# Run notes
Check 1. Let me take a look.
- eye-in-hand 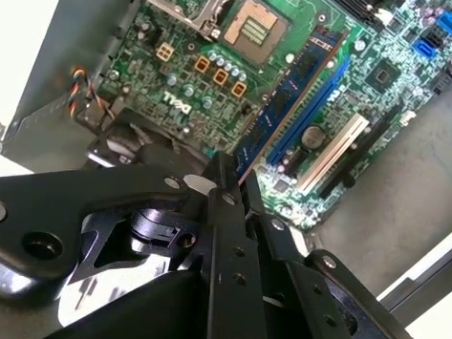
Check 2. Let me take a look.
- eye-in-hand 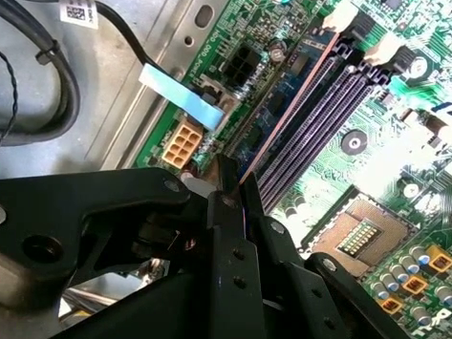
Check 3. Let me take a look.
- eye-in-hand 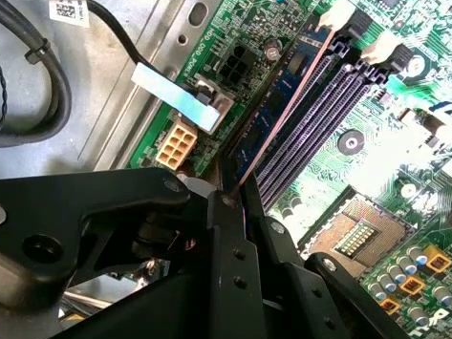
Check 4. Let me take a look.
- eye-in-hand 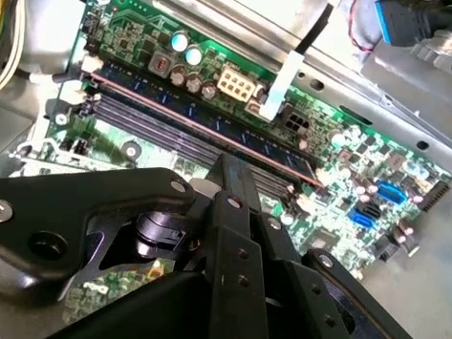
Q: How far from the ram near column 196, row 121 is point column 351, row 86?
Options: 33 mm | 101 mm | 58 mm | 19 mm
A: 101 mm
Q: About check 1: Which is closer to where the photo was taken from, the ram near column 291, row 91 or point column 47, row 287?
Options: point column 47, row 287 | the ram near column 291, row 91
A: point column 47, row 287
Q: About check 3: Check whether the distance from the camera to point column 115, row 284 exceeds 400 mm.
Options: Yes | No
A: No
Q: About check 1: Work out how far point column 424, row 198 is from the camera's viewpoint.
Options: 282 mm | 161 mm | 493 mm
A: 282 mm
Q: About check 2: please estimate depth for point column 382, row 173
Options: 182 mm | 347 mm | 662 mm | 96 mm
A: 182 mm
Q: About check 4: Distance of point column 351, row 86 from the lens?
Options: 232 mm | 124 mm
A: 232 mm
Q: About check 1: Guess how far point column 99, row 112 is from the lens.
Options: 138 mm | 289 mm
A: 289 mm
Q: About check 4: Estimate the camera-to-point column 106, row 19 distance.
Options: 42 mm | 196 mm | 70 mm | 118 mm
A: 196 mm
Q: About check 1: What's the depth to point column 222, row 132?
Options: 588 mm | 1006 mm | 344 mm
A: 344 mm
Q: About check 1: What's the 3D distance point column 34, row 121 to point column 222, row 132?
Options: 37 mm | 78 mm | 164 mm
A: 164 mm
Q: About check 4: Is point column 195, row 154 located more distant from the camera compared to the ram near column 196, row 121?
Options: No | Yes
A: Yes
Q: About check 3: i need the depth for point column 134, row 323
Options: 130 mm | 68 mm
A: 68 mm
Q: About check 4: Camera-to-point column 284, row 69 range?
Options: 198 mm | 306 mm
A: 198 mm
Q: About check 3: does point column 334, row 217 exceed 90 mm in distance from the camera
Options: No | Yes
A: Yes
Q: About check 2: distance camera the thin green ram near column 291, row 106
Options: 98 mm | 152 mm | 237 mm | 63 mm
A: 152 mm
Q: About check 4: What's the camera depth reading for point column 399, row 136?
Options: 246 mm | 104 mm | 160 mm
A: 246 mm
